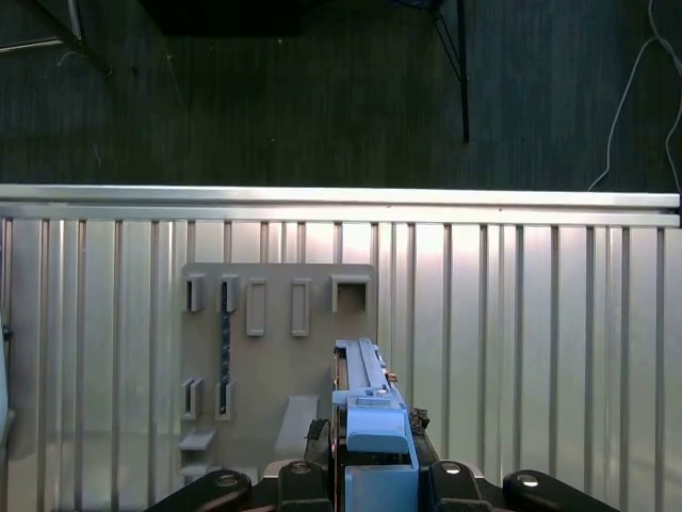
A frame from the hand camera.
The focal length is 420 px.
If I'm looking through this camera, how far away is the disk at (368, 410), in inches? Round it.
5 in.
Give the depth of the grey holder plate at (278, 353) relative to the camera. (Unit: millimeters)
444 mm.
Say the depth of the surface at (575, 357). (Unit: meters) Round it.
0.46 m.
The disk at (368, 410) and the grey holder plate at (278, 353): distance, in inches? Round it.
13 in.
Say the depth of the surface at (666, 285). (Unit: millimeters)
461 mm.
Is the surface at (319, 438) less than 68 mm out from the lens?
No.
